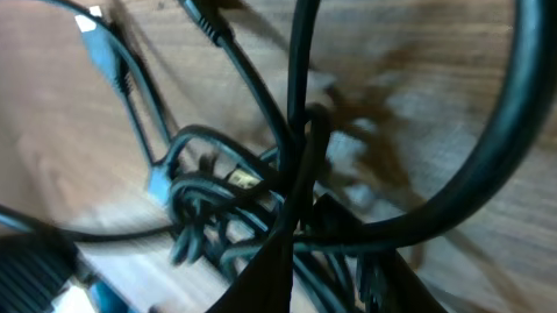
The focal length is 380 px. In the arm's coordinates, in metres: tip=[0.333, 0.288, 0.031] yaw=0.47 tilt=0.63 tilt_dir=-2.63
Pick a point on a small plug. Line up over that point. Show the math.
Small plug: at (200, 7)
Where the gripper would land: (405, 169)
Gap right in the image ≈ -0.084 m
Gap up in the image ≈ 0.046 m
Image right, in the arm's axes = (cos(yaw), sin(yaw)) = (cos(0.47), sin(0.47)) = (0.892, 0.453)
Image up, in the arm's axes = (-sin(yaw), cos(yaw)) = (-0.453, 0.892)
Move = gap right × image right + gap up × image up = -0.084 × (0.892, 0.453) + 0.046 × (-0.453, 0.892) = (-0.096, 0.003) m
Goal = tip + move = (0.333, 0.288) + (-0.096, 0.003) = (0.237, 0.291) m
Distance to move = √((-0.096)² + 0.003²) = 0.096 m
Lined up already (within 0.02 m)? 0.096 ≥ 0.02, so no
